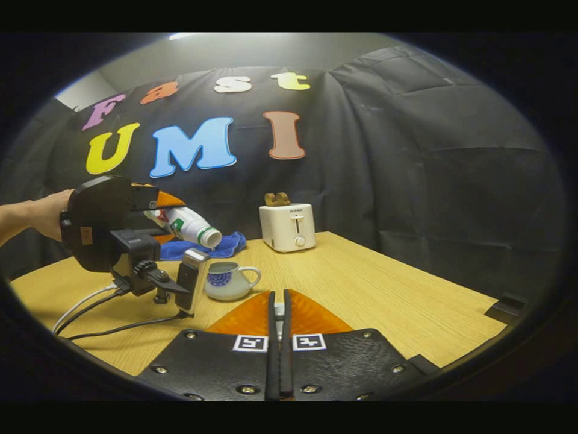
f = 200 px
### Can you estimate how far the spot at pixel (288, 271) is from the spot at pixel (207, 311)? Give it in mm. Answer in JSON.
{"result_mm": 197}

### Can you estimate how far the spot at pixel (338, 281) is from the spot at pixel (118, 144)? Give it in mm. Answer in JSON.
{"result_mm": 984}

### Can you estimate how far the spot at pixel (228, 252) is from the spot at pixel (147, 148)? Give it in mm. Answer in JSON.
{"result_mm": 594}

### Okay, how far behind the spot at pixel (338, 281) does the spot at pixel (147, 148) sit? Give it in mm. Answer in JSON.
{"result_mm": 286}

